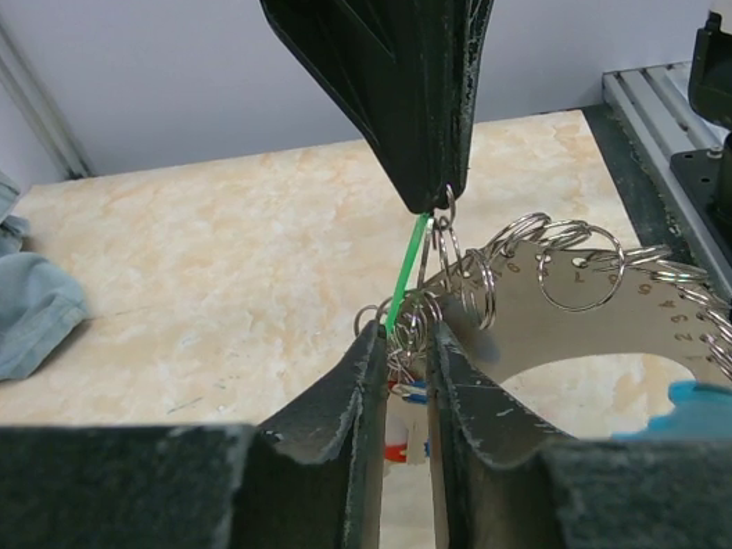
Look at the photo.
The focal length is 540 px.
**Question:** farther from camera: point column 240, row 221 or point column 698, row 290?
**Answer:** point column 240, row 221

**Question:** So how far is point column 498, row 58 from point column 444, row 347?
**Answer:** 0.599 m

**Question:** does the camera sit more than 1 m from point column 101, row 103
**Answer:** no

